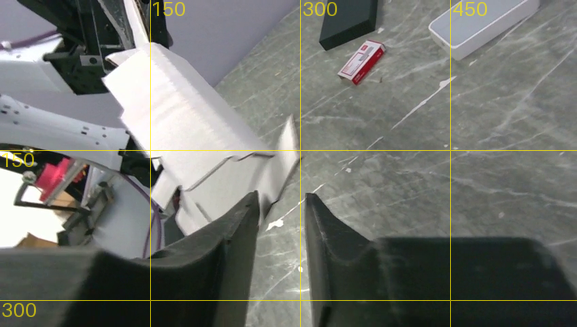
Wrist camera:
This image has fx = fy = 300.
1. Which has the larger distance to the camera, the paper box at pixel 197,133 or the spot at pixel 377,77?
the spot at pixel 377,77
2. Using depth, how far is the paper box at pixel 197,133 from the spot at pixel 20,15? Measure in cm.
about 74.5 cm
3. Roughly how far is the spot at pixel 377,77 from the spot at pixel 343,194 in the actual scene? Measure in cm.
about 19.1 cm
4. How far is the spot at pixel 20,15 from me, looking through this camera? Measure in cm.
about 58.6 cm
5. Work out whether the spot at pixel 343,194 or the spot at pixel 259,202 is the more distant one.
the spot at pixel 343,194
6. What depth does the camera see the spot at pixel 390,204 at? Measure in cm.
about 34.0 cm
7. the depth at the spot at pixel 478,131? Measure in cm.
about 31.8 cm
